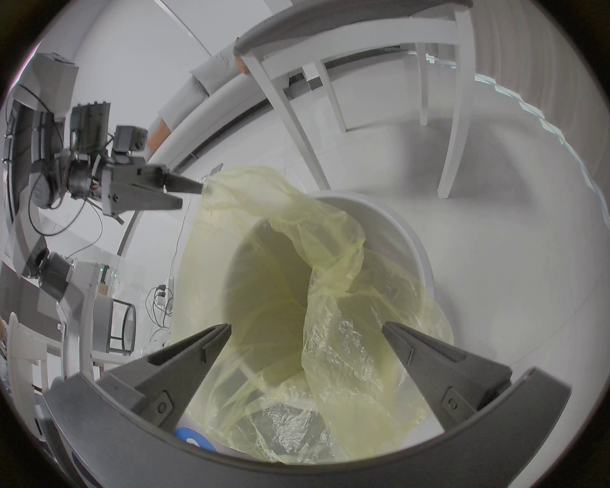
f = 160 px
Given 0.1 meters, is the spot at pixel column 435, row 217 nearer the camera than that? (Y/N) N
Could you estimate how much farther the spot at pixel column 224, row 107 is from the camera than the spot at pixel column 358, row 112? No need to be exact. Depth-wise, the spot at pixel column 224, row 107 exceeds the spot at pixel column 358, row 112 by 0.44 meters.
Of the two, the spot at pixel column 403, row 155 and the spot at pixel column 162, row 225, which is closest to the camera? Comparing the spot at pixel column 403, row 155 and the spot at pixel column 162, row 225, the smaller distance from the camera belongs to the spot at pixel column 403, row 155.
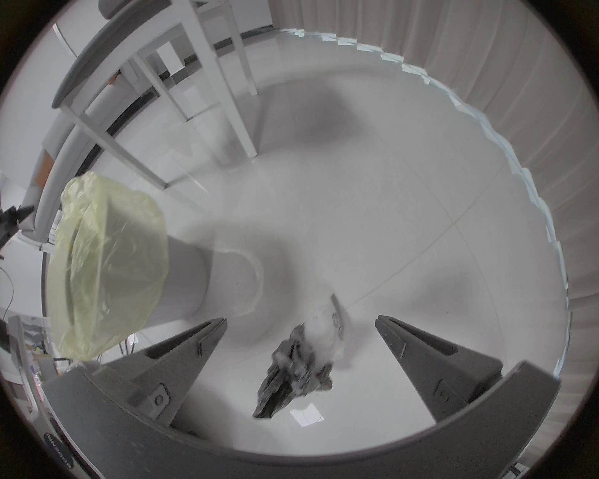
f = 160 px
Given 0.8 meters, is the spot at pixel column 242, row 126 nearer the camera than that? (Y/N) Y
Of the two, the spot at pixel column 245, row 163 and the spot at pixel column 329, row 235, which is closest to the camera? Comparing the spot at pixel column 245, row 163 and the spot at pixel column 329, row 235, the smaller distance from the camera belongs to the spot at pixel column 329, row 235.
